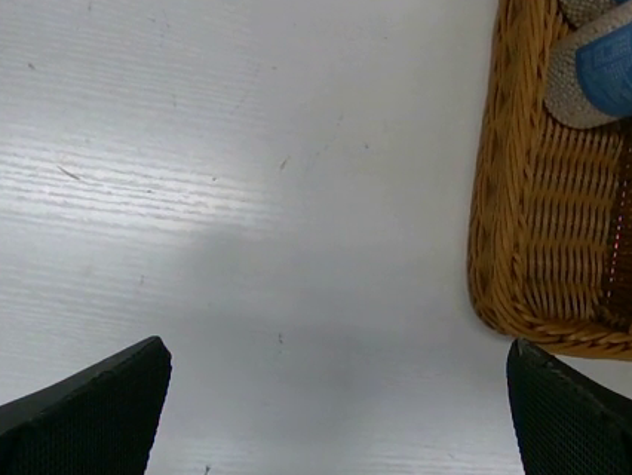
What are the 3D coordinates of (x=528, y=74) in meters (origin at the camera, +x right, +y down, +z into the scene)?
(0.112, -0.085, 0.303)

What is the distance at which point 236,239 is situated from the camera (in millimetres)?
337

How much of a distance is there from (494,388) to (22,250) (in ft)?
0.949

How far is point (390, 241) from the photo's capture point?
1.159 ft

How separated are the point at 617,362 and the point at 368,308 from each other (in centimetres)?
18.3

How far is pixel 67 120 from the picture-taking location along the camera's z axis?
322 millimetres

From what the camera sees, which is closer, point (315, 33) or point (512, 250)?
point (512, 250)

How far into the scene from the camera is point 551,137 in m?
0.367

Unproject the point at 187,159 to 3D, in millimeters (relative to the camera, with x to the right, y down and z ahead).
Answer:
(-70, -43, 333)

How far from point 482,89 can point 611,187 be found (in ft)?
0.357

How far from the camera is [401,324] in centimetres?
35.4

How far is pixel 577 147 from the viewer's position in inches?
14.50

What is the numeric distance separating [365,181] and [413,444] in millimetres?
166

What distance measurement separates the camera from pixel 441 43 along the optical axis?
359 millimetres

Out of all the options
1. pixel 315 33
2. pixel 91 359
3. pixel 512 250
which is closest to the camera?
pixel 512 250

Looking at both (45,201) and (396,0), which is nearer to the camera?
(45,201)

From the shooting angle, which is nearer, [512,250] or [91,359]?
[512,250]

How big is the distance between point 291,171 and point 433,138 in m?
0.090

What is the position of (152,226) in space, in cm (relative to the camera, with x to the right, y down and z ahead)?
(-9.0, -0.6, 32.9)

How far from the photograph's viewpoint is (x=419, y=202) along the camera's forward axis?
356mm

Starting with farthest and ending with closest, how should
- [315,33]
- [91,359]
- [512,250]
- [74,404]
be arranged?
1. [315,33]
2. [91,359]
3. [512,250]
4. [74,404]

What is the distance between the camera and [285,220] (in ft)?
1.123

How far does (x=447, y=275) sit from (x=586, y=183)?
111mm
